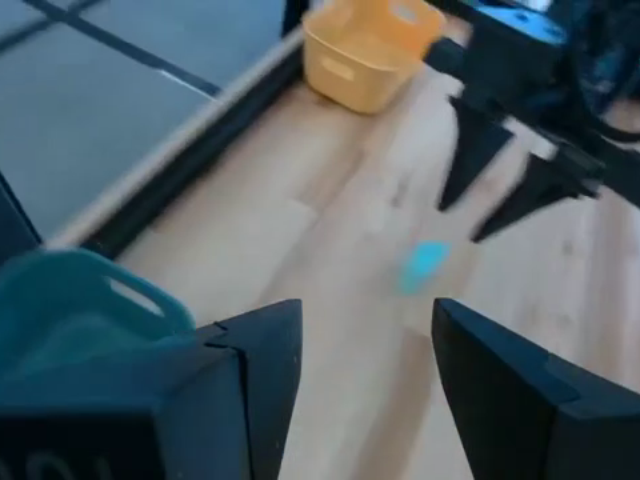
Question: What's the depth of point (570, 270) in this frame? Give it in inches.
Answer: Around 14.4 inches.

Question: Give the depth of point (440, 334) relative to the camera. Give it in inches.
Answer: Around 3.8 inches.

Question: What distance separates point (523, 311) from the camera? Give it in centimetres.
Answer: Around 33.3 centimetres.

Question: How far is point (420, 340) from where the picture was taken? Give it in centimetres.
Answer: Around 30.2 centimetres.

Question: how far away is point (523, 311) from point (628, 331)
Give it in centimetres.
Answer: Around 9.3 centimetres.

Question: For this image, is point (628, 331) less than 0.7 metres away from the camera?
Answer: Yes.

